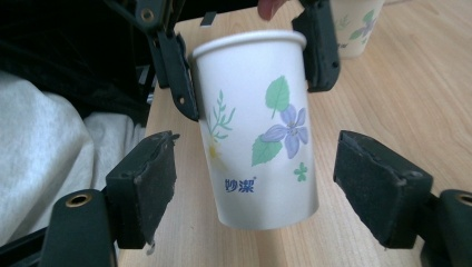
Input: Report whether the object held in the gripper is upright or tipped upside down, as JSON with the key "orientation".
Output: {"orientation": "upright"}
Input: For this image, determine the depth of the cup near (258, 128). Tell me briefly.
Output: Estimated at 10.1 centimetres.
Input: Does the cup near (258, 128) stretch wider than 3 centimetres? Reply YES or NO.
Output: YES
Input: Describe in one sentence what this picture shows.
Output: A white paper cup with a purple flower and green leaf print is held by a black gripper above a light wooden surface, with another similar cup partly visible behind it.
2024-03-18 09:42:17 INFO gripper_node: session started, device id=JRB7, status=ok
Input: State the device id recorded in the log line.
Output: The device id is JRB7.
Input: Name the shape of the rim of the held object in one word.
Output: Round
